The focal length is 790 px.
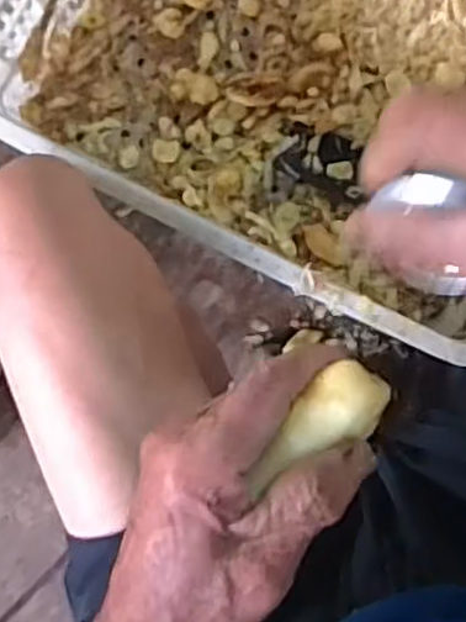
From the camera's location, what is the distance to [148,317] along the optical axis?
1.725 feet

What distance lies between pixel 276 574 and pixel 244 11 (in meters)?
0.674

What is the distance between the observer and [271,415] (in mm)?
322

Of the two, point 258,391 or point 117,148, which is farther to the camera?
point 117,148

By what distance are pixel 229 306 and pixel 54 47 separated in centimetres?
33.7

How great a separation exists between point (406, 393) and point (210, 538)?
546mm

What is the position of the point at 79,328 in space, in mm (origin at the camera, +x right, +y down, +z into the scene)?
(-93, 9, 498)

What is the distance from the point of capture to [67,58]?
33.44 inches

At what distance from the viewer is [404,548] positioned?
1.524ft

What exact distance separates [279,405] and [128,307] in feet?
0.699

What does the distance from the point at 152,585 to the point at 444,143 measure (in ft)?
0.649

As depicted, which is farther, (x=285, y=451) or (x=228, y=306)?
(x=228, y=306)

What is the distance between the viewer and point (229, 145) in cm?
83.9

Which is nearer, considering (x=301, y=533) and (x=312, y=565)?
(x=301, y=533)

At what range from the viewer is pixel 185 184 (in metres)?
0.841

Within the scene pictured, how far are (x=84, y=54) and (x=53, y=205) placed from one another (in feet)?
1.366

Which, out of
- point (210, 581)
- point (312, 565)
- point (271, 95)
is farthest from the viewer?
point (271, 95)

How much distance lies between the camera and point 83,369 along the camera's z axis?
1.629ft

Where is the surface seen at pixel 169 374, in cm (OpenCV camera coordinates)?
(-4.1, 4.0, 52.9)

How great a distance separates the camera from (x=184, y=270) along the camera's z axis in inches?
34.46

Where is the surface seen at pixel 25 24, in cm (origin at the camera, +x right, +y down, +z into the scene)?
(-20.3, -28.0, 75.9)

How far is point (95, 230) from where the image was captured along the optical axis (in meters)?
0.512

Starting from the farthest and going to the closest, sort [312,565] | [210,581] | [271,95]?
[271,95]
[312,565]
[210,581]
